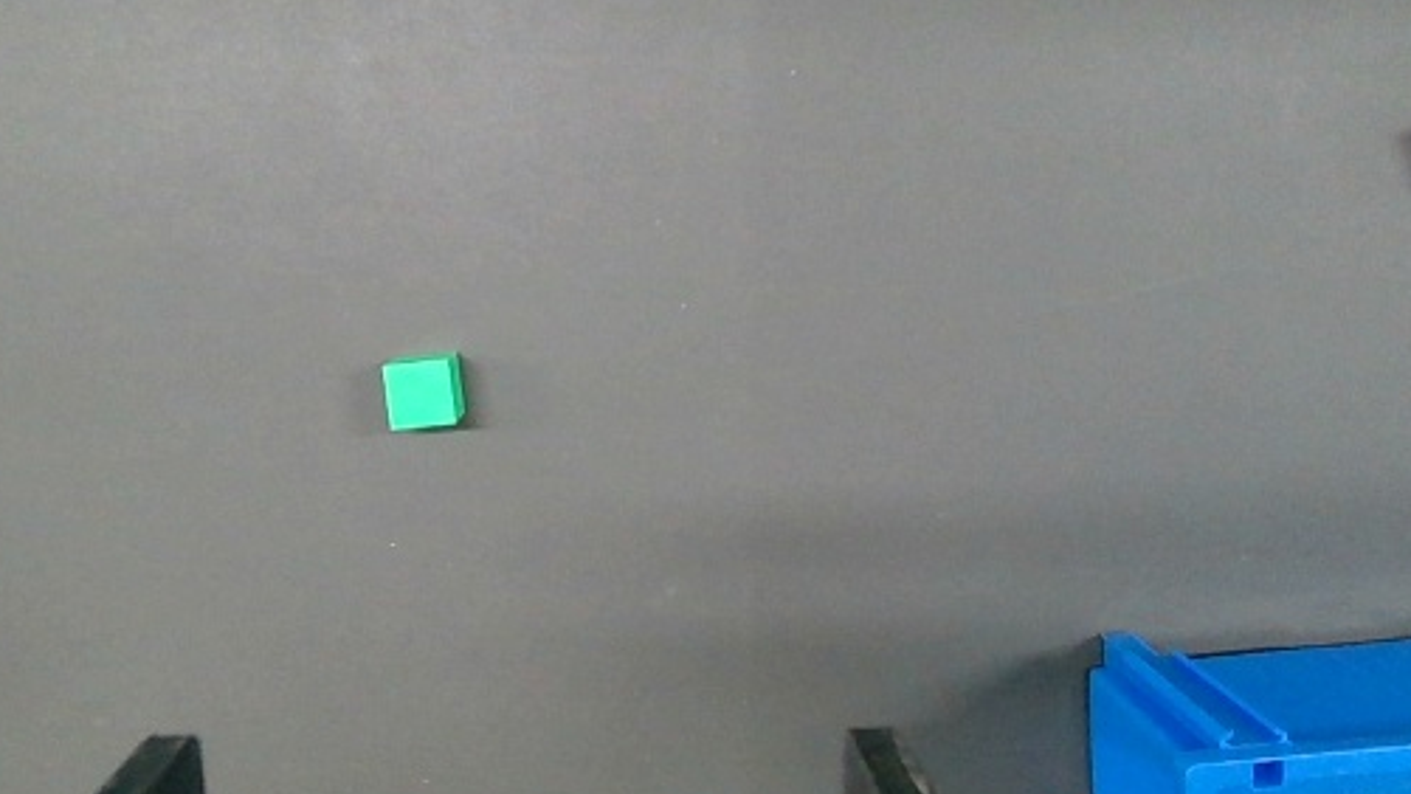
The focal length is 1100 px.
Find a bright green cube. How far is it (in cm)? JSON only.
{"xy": [423, 387], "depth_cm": 59.0}
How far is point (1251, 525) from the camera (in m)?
0.608
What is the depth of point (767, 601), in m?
0.619
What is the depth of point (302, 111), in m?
0.589
